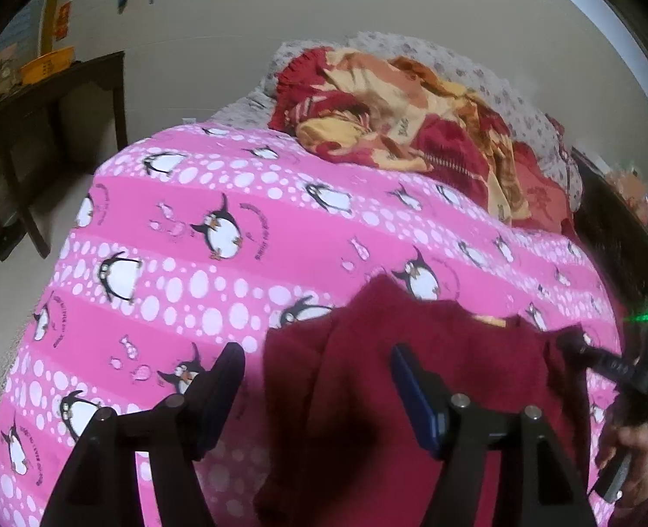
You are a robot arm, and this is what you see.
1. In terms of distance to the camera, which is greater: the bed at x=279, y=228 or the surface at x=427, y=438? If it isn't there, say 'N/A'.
Farther: the bed at x=279, y=228
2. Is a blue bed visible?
No.
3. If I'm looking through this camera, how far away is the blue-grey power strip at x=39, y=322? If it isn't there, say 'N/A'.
N/A
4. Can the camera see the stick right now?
No.
